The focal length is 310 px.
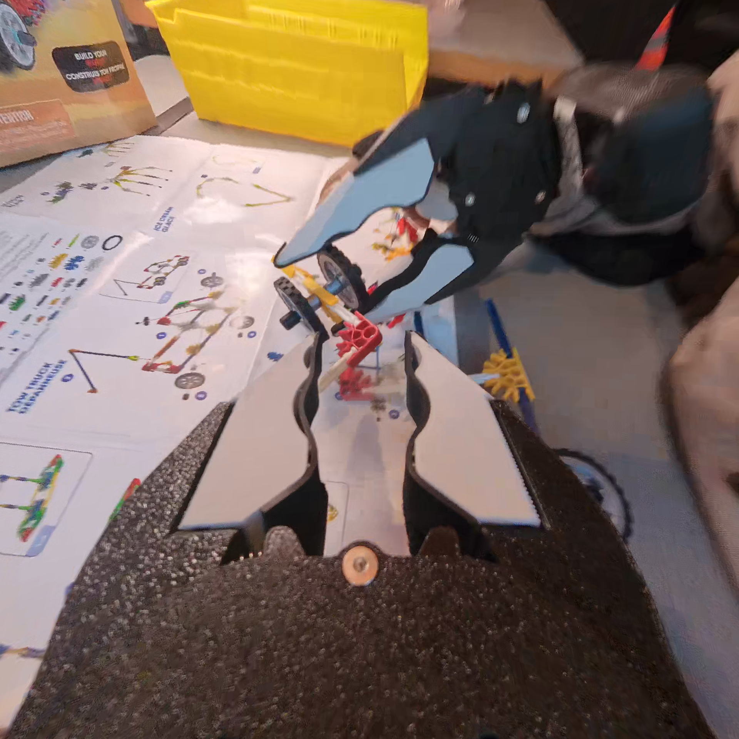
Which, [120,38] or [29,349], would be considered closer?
[29,349]

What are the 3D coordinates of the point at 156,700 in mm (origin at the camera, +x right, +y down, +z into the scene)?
(-27, 41, 39)

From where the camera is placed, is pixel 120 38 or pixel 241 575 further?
pixel 120 38

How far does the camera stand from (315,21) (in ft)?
1.48

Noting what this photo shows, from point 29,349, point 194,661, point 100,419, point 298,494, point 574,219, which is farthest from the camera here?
point 574,219

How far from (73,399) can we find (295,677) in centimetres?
23.4

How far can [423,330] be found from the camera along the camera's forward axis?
23.7 cm

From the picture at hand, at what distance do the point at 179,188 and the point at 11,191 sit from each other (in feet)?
0.50

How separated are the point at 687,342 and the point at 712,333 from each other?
18 mm

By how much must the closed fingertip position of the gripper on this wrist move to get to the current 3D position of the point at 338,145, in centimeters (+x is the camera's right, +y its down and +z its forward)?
(-4.1, -27.9, 25.3)

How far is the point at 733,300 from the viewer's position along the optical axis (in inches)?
8.44

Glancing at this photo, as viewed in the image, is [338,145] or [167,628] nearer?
[167,628]

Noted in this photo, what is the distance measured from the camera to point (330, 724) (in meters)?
0.04

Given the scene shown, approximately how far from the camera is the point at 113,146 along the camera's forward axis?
36.6cm

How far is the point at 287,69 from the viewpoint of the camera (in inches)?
13.64

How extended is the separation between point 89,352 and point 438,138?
0.26m

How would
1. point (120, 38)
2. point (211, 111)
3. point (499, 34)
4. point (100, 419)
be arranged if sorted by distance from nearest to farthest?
point (100, 419) → point (120, 38) → point (211, 111) → point (499, 34)

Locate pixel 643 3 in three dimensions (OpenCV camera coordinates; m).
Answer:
(0.617, -0.824, 0.698)

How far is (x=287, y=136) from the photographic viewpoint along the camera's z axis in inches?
16.14

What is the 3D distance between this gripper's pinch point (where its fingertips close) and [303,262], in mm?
162

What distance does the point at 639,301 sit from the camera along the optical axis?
0.919 feet

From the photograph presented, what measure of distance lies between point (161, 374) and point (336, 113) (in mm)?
368

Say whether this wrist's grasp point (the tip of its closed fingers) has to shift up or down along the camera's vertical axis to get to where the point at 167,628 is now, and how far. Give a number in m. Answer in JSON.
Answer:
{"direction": "down", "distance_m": 0.052}

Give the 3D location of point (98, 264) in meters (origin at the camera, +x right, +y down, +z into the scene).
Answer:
(-0.225, -0.087, 0.258)

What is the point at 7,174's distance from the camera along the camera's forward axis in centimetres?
31.7

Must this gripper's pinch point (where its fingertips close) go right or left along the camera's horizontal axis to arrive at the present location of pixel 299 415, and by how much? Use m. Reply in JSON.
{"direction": "left", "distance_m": 0.020}

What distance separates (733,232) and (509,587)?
1.270 feet
